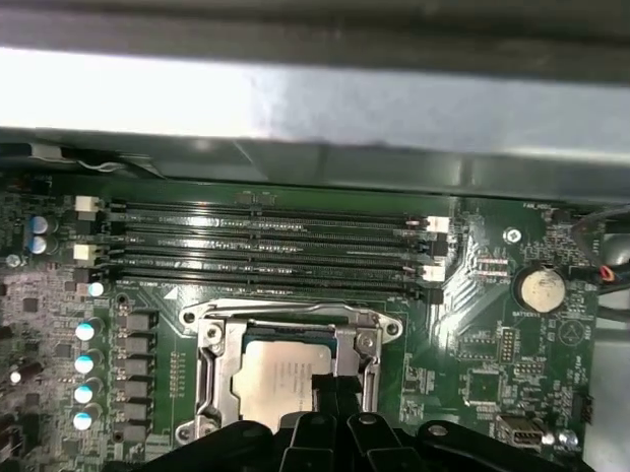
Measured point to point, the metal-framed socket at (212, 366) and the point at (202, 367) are 0.5 centimeters apart.
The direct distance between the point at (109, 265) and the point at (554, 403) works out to 22.0 centimeters.
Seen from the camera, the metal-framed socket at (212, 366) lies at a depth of 18.4 centimeters.
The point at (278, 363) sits 18.2 centimeters from the camera.
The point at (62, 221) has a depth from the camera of 18.6 centimeters.
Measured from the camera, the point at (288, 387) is 18.2 centimeters away.
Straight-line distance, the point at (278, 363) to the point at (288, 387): 1.2 centimeters.
